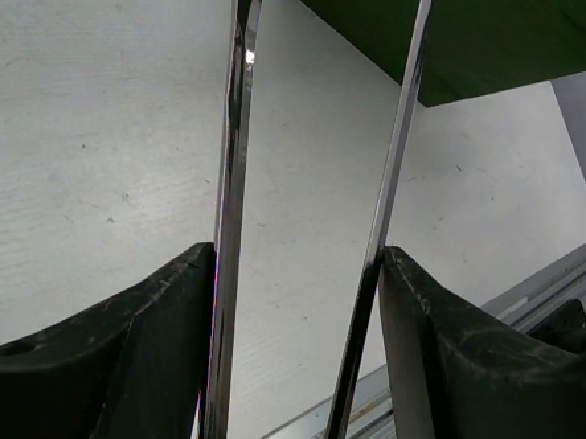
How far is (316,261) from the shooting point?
1.508ft

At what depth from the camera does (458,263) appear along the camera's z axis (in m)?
0.557

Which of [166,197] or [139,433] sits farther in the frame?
[166,197]

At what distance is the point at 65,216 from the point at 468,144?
450 millimetres

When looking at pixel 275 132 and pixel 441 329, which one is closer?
pixel 441 329

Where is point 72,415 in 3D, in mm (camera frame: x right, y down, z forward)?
(-27, 24, 64)

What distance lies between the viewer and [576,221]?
2.312 feet

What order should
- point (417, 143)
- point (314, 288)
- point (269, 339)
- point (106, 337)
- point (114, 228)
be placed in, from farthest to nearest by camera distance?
point (417, 143)
point (314, 288)
point (269, 339)
point (114, 228)
point (106, 337)

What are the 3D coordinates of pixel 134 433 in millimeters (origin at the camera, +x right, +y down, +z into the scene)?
(-25, 34, 86)

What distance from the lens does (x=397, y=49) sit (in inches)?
19.66

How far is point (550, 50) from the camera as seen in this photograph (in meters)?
0.395

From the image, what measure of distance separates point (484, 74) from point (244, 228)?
26.1 cm

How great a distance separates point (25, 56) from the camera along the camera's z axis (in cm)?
35.9

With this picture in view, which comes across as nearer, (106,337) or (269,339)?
(106,337)

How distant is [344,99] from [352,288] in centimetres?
18.6

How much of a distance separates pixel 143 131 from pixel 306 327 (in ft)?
0.676

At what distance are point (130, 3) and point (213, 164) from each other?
14.3cm

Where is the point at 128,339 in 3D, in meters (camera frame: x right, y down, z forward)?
(-0.026, 0.019, 0.084)

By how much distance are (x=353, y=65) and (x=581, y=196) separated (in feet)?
1.393

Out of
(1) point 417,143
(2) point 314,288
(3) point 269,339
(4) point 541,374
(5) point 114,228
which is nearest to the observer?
(4) point 541,374

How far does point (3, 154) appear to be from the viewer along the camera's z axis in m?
0.343

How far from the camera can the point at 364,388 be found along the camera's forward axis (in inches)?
18.29

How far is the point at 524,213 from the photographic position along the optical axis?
64.2cm
